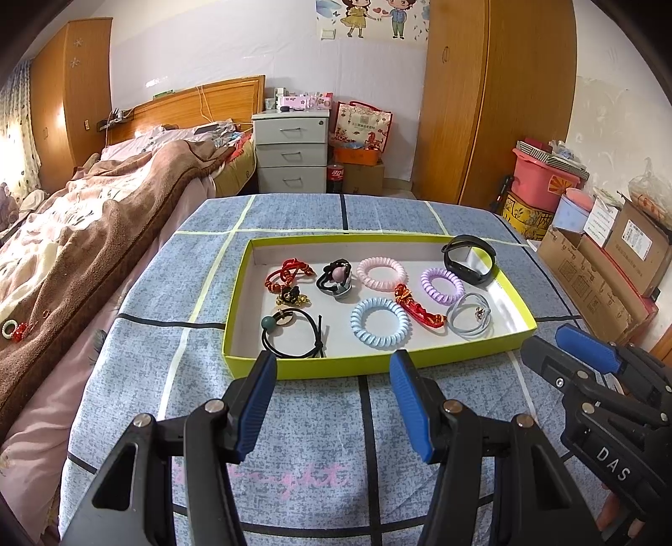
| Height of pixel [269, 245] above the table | 0.022 m |
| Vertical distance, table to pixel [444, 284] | 0.000 m |
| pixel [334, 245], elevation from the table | 0.019 m |
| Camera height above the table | 0.180 m |
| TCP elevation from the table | 0.065 m |
